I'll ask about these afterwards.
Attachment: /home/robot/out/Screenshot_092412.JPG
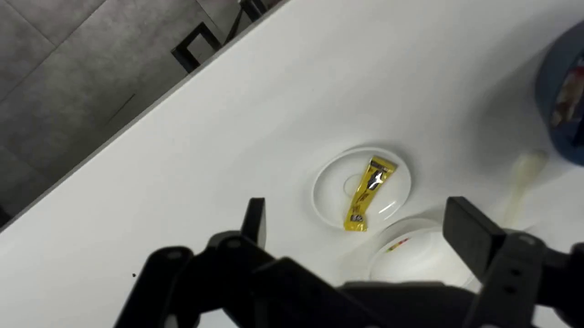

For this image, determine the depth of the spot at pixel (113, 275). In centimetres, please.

46.7 centimetres.

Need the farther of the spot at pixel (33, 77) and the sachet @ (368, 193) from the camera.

The spot at pixel (33, 77).

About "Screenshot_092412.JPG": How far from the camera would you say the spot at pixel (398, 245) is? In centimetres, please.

46.7 centimetres.

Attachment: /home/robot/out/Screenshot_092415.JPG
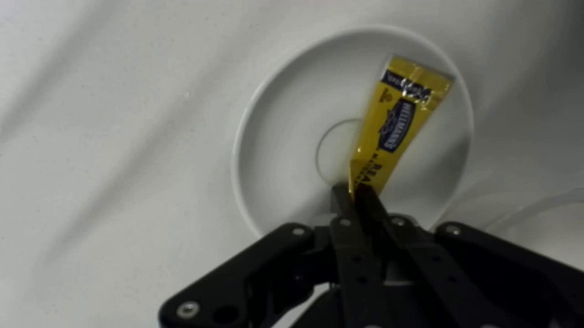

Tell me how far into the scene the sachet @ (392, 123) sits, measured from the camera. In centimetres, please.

16.4 centimetres.

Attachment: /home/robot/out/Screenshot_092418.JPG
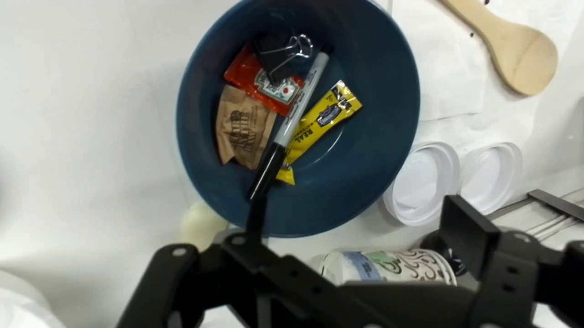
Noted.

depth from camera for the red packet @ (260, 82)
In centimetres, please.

25.7 centimetres.

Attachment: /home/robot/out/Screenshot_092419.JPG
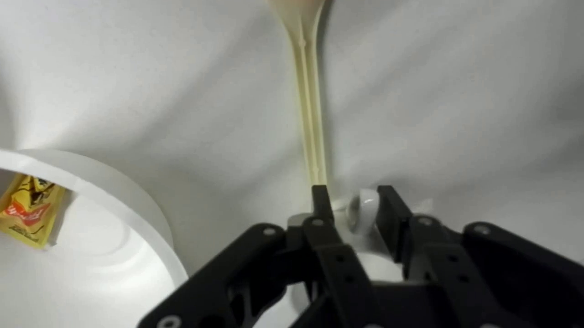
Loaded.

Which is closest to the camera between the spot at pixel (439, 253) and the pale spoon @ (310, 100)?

The spot at pixel (439, 253).

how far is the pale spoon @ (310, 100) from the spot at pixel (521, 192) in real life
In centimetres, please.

14.1 centimetres.

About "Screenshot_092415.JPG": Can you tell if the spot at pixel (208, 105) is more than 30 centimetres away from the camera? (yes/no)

No.

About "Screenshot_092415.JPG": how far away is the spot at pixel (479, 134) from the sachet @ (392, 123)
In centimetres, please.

6.4 centimetres.

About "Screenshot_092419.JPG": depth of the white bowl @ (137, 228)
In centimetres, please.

13.5 centimetres.

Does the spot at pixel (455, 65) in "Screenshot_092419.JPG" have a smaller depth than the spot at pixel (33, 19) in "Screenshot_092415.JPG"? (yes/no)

No.

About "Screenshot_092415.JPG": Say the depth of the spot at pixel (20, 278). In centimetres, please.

15.9 centimetres.

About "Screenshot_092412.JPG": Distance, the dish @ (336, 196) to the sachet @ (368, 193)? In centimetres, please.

4.0 centimetres.

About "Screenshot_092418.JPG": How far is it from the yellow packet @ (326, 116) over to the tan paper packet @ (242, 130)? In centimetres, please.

7.3 centimetres.

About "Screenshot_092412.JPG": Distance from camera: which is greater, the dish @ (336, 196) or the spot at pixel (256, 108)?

The dish @ (336, 196).

